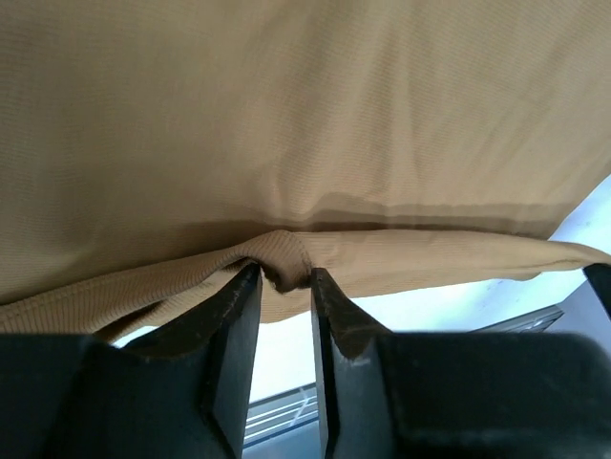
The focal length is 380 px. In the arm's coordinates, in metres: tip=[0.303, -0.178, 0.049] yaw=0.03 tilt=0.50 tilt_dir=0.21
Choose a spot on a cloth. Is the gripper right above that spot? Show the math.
Cloth: at (397, 145)
Going straight down, the gripper lands at: (268, 249)
Gap right in the picture ≈ 0.078 m
Gap up in the picture ≈ 0.018 m
Picture right, in the arm's axes = (cos(yaw), sin(yaw)) = (cos(0.03), sin(0.03)) = (1.000, 0.030)
Picture up, in the arm's axes = (-sin(yaw), cos(yaw)) = (-0.030, 1.000)
Move = gap right * picture right + gap up * picture up = 0.078 * (1.000, 0.030) + 0.018 * (-0.030, 1.000) = (0.077, 0.020) m
Goal = tip + move = (0.303, -0.178) + (0.077, 0.020) = (0.380, -0.158) m
Distance to move = sqrt(0.077^2 + 0.020^2) = 0.080 m
Lined up (within 0.02 m)? 0.080 >= 0.02, so no
